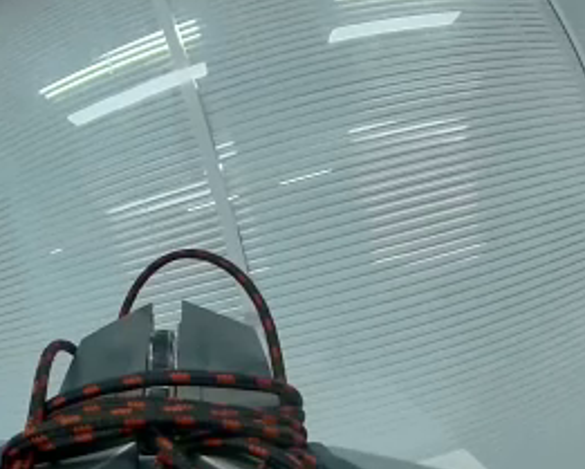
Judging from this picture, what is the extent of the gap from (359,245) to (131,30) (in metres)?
0.85

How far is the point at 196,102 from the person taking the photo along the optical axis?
32.80 inches

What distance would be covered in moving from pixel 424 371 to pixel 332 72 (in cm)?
80.3

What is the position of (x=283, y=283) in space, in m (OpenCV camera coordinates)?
(-0.019, 0.118, 0.831)

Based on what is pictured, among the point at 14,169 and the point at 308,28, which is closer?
the point at 14,169

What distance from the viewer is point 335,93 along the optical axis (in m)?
0.91

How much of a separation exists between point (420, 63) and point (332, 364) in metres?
0.84

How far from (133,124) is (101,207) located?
238 mm

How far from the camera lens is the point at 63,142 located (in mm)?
765

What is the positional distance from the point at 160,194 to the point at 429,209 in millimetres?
687

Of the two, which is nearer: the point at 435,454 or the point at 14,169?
the point at 14,169

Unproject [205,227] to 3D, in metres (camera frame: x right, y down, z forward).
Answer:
(-0.208, -0.019, 0.811)

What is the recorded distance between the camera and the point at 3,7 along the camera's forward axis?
0.77 m

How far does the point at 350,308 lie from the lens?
86.0 cm

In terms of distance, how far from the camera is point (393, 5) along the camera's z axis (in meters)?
0.98

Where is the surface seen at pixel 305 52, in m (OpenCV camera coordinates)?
(0.059, -0.488, 0.913)

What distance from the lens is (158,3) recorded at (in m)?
0.85

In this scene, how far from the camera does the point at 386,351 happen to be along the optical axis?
0.87 metres

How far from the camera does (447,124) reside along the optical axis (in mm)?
960

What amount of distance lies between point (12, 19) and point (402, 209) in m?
1.33
